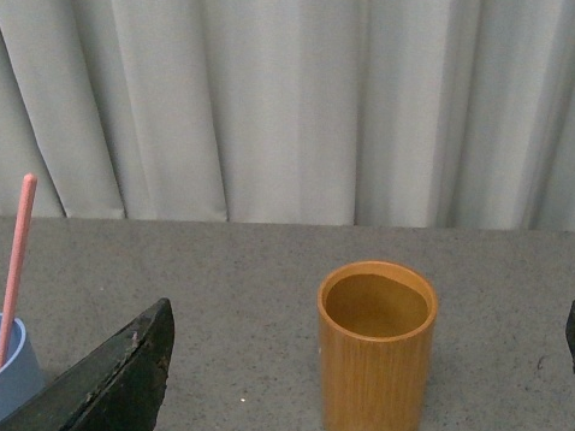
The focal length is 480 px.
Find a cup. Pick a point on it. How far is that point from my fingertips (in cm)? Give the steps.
Where the fingertips would meet: at (359, 312), depth ≈ 10.0 cm
Cup: at (378, 307), depth ≈ 37.8 cm
Forward = object depth - fingertip depth = 37.8 - 10.0 = 27.8 cm
Right of the fingertips ≈ 3.7 cm
Down from the fingertips ≈ 5.9 cm
Distance = sqrt(forward^2 + right^2 + down^2) = sqrt(27.8^2 + 3.7^2 + 5.9^2) = 28.7 cm
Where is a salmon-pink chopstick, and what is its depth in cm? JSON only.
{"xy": [28, 186], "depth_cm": 32.5}
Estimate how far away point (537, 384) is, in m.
0.42
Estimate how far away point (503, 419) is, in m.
0.39
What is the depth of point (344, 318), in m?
0.37
